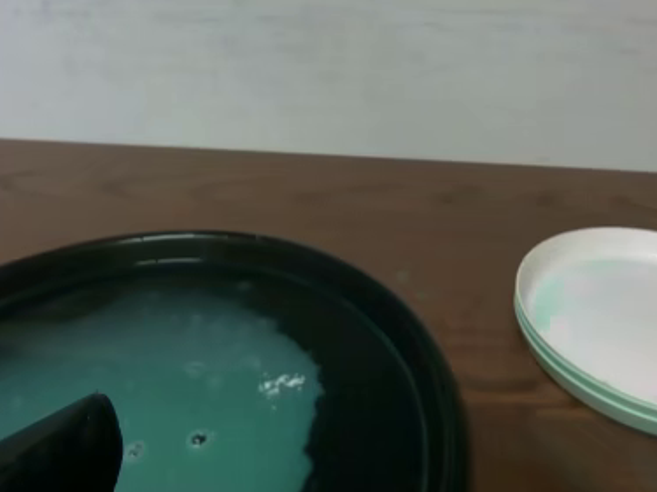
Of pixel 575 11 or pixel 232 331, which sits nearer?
pixel 232 331

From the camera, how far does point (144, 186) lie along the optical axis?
0.57 meters

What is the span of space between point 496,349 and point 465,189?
0.23 metres

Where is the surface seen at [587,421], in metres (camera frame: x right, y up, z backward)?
(0.143, -0.097, -0.299)

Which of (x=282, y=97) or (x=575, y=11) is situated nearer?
(x=575, y=11)

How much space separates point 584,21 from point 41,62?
21.84 inches

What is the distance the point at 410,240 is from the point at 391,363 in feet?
0.49

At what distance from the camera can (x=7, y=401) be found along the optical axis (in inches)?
13.15

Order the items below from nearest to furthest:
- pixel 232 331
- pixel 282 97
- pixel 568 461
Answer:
pixel 568 461 → pixel 232 331 → pixel 282 97

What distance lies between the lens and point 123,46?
0.60m

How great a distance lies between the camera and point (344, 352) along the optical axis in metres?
0.35

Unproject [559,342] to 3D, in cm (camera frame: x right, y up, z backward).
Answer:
(14.6, -6.1, -34.6)

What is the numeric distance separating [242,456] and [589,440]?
0.592 ft

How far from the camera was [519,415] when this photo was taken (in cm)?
30.6

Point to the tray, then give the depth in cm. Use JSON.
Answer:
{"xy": [414, 484], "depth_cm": 27.0}

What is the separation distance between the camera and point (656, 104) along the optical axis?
522 mm

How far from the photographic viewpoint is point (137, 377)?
345 millimetres

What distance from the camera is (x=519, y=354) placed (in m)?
0.35
